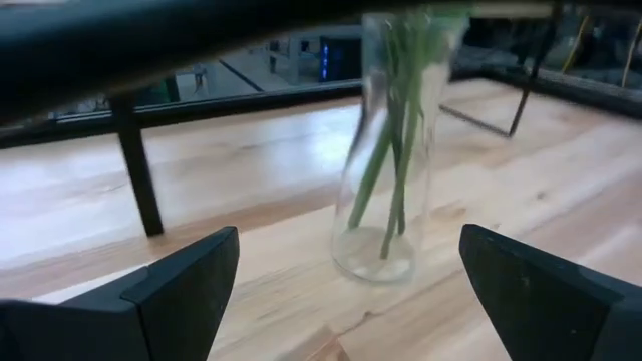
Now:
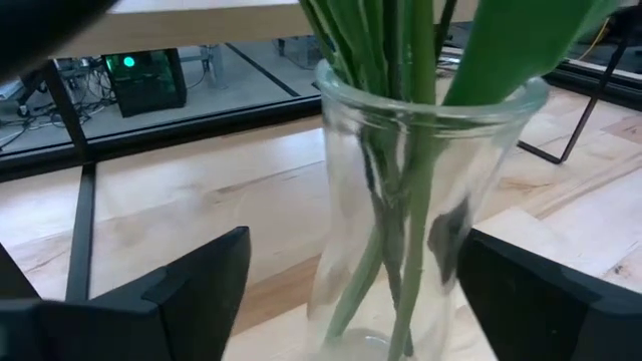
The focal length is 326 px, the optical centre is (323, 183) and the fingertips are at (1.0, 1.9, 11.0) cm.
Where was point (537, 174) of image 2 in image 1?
[490, 143]
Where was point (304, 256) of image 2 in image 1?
[297, 190]
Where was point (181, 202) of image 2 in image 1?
[211, 154]
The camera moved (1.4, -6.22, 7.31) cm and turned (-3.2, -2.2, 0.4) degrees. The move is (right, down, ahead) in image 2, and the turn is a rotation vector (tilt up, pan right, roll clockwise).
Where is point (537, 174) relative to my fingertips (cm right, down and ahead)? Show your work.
In image 1: (490, 143)
Lens distortion: small
With the camera's turn undone = (490, 143) rotated by (3.2, 2.2, -0.4) degrees = (507, 122)
Parallax in y = 122 - 174 = -52 px
Pixels from centre = 122 - 183 = -61 px
Depth = (focal length * move down - pixels from centre * move ahead) / parallax = (326 * (-6.22) - (-61) * 7.31) / (-52) = (-2027.72 - (-445.91)) / (-52) = -1581.81 / (-52) = 30.4 cm
Right of the camera ≈ 20.2 cm
Down from the camera ≈ -0.8 cm
Offset = (right, down, depth) - fingertips = (20.2, -0.8, 30.4) - (1.0, 1.9, 11.0) = (19.2, -2.7, 19.4) cm
Is that point where the fingertips would close? no
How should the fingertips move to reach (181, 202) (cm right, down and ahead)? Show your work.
In image 1: (211, 154)
Lens distortion: small
With the camera's turn undone = (211, 154) rotated by (3.2, 2.2, -0.4) degrees = (224, 137)
Parallax in y = 137 - 202 = -65 px
Pixels from centre = 137 - 183 = -46 px
Depth = (focal length * move down - pixels from centre * move ahead) / parallax = (326 * (-6.22) - (-46) * 7.31) / (-65) = (-2027.72 - (-336.26)) / (-65) = -1691.46 / (-65) = 26.0 cm
Right of the camera = (x - centre x) * depth / focal length = (181 - 323) * 26.0 / 326 = -11.3 cm
Down from the camera = (y - centre y) * depth / focal length = (202 - 183) * 26.0 / 326 = 1.5 cm
Offset = (right, down, depth) - fingertips = (-11.3, 1.5, 26.0) - (1.0, 1.9, 11.0) = (-12.3, -0.4, 15.0) cm
Is that point where the fingertips would close? no
